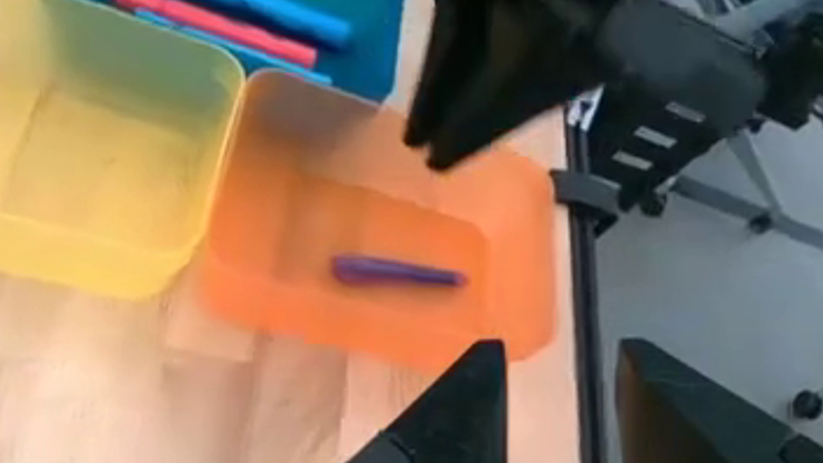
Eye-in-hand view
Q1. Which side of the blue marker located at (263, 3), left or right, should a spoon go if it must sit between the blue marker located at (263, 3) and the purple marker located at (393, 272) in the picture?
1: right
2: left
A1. 1

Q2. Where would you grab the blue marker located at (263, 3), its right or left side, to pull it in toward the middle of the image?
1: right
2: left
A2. 1

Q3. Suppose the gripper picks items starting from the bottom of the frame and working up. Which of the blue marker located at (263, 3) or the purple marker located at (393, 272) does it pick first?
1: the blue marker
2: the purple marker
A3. 2

